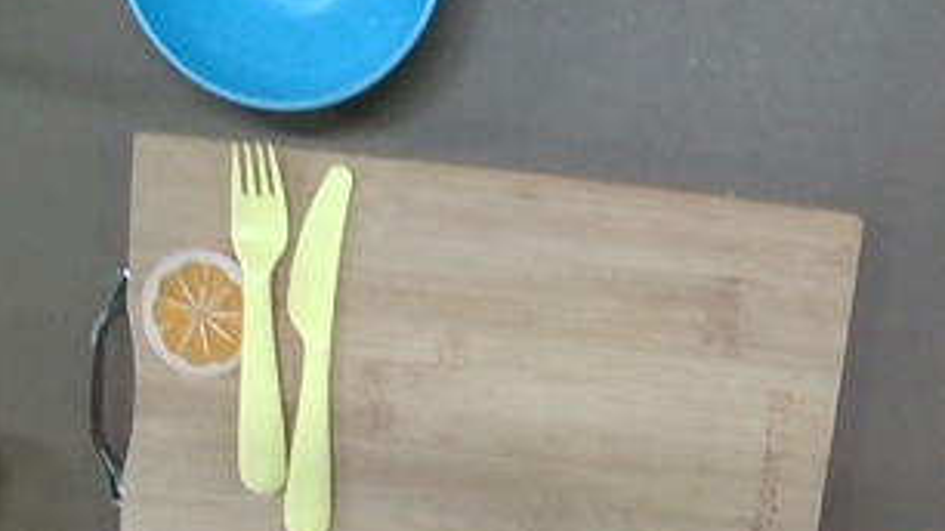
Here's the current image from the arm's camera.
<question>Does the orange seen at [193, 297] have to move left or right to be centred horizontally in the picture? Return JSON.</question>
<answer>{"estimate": "right"}</answer>
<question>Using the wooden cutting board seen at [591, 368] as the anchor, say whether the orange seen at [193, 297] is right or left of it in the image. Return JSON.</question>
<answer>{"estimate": "left"}</answer>
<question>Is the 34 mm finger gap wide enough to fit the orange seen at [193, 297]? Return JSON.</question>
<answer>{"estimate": false}</answer>
